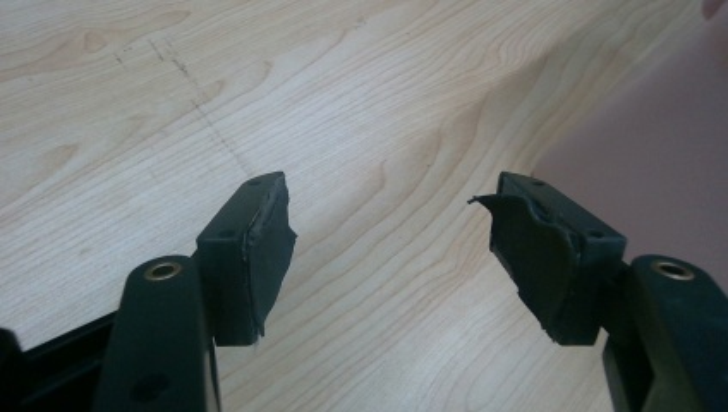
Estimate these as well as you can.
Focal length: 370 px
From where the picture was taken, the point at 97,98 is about 19.9 centimeters away.
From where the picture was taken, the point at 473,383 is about 18.8 centimeters away.
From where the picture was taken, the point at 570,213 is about 8.3 centimeters away.
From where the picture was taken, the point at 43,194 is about 17.4 centimeters away.
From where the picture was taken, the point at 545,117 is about 27.7 centimeters away.
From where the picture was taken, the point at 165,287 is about 6.8 centimeters away.
